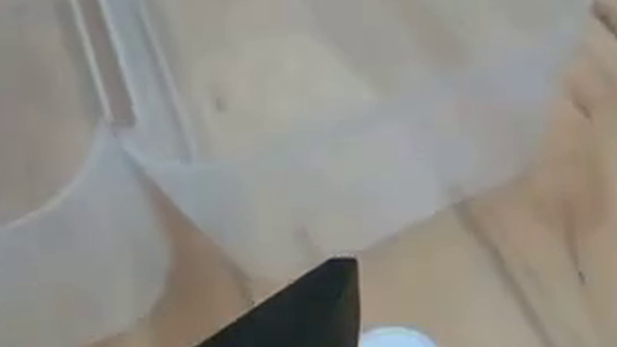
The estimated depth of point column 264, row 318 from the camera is 9 centimetres.
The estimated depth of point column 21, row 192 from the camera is 29 centimetres.
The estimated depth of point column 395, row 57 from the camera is 30 centimetres.
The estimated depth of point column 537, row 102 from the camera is 27 centimetres.
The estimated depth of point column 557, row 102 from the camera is 27 centimetres.
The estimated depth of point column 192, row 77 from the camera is 31 centimetres.
